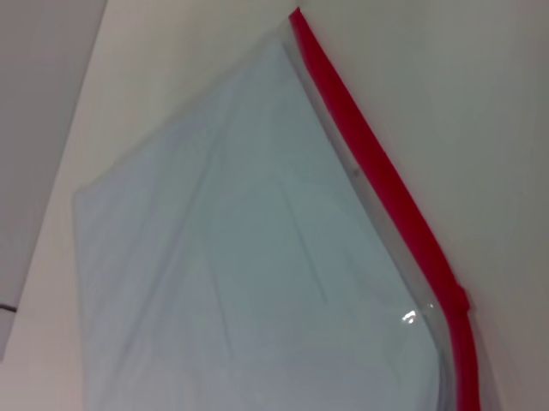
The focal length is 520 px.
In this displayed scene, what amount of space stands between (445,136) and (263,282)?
122 mm

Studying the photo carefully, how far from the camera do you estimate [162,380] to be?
12.27 inches

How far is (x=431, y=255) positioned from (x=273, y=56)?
0.586 feet

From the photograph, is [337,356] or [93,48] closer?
[337,356]

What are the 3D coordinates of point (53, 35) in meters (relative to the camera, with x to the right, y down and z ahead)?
(-0.200, -0.161, 0.490)

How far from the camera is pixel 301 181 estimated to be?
0.295 m

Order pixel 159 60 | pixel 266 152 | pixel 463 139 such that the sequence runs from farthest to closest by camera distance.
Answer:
pixel 159 60 > pixel 266 152 > pixel 463 139

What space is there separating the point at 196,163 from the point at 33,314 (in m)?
0.189

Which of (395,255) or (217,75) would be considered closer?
(395,255)

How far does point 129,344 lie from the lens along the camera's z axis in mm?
336

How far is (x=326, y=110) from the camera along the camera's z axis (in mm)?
301

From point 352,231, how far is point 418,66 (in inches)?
3.63

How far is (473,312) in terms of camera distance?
0.214 meters

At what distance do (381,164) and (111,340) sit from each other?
0.212m

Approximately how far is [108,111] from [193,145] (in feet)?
0.437

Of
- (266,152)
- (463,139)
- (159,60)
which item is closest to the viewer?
(463,139)

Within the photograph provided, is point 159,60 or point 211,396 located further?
point 159,60

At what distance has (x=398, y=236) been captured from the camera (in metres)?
0.248

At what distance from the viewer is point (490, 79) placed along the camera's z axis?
24.3 cm

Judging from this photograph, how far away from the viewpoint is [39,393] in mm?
382

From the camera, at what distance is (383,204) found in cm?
25.8

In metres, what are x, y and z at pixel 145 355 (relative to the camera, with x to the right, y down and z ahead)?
(-0.077, 0.093, 0.328)

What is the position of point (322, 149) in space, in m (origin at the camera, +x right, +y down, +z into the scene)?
(0.030, -0.033, 0.293)
